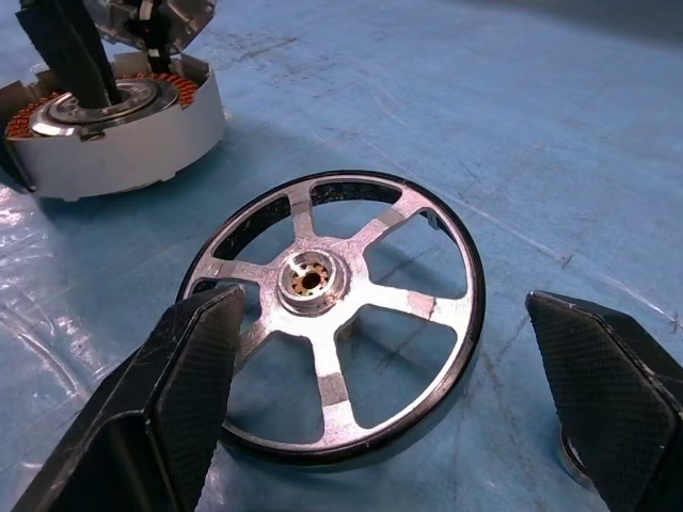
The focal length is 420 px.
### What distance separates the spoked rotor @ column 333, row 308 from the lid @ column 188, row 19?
152 millimeters

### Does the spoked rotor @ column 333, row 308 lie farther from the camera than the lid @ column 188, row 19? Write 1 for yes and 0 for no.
0

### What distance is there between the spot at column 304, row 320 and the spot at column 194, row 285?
35 millimeters

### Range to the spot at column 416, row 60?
283 millimeters

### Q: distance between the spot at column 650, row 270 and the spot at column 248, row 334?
142 millimeters

